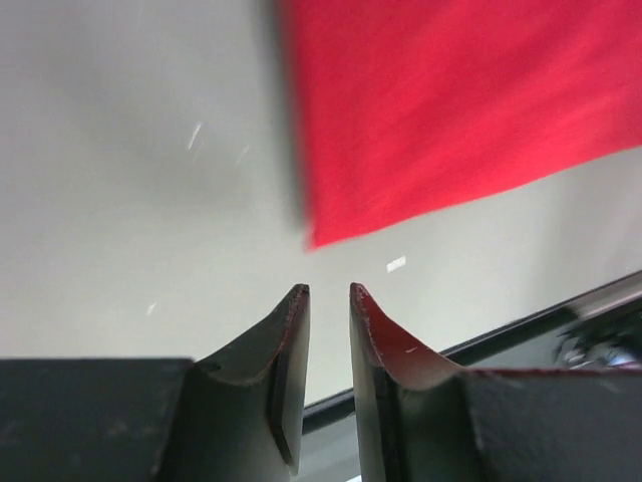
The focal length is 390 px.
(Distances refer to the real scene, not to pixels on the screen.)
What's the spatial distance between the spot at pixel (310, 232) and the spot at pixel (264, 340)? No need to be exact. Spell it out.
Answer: eleven centimetres
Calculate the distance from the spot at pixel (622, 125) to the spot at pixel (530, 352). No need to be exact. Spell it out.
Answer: twenty-six centimetres
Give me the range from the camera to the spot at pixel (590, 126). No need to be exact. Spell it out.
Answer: twenty-one centimetres
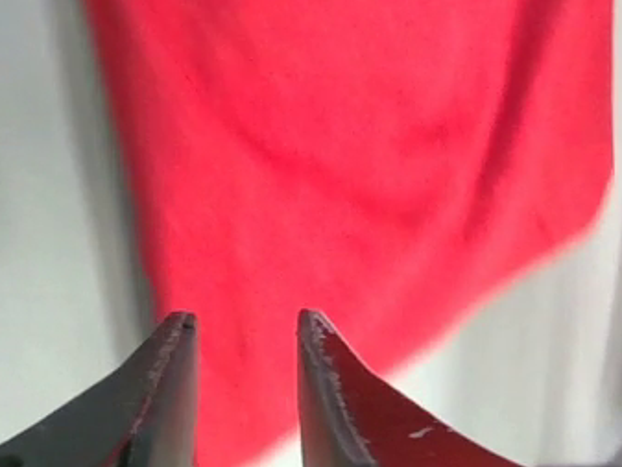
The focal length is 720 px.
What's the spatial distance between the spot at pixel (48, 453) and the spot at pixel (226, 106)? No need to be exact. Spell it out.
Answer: fourteen centimetres
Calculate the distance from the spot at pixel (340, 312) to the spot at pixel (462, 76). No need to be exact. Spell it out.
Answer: ten centimetres
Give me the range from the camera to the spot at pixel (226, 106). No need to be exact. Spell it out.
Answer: twenty centimetres
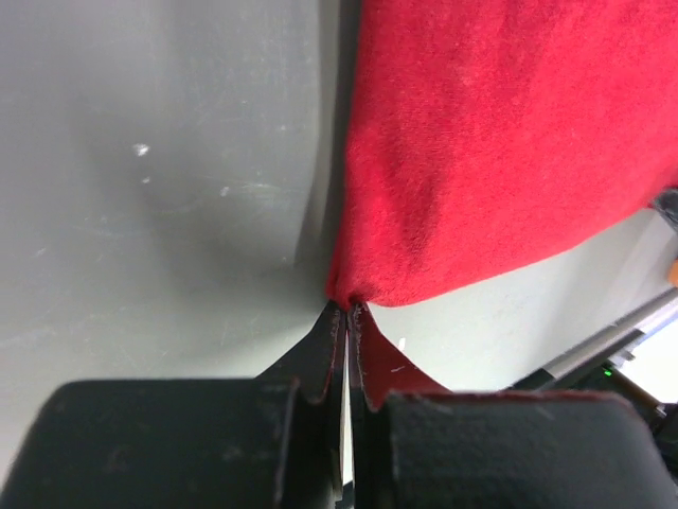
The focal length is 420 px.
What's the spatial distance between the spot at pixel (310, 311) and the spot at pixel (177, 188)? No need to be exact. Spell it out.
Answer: seven centimetres
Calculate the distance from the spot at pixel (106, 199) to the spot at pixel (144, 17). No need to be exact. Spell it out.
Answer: four centimetres
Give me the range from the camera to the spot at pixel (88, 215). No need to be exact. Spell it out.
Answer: nine centimetres
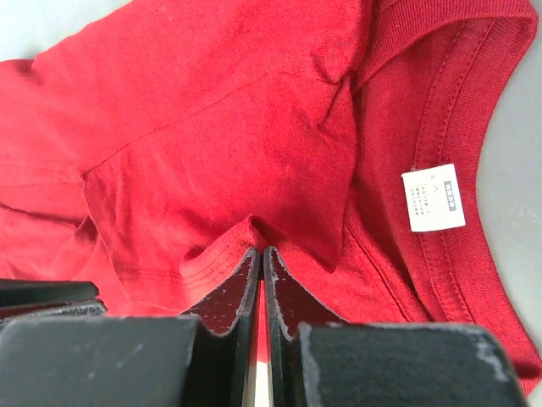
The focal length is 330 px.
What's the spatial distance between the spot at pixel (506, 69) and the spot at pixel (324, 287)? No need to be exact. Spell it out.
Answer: twelve centimetres
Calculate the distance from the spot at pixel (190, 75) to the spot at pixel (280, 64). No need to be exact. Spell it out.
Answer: six centimetres
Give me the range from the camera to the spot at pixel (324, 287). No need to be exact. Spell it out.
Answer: eighteen centimetres
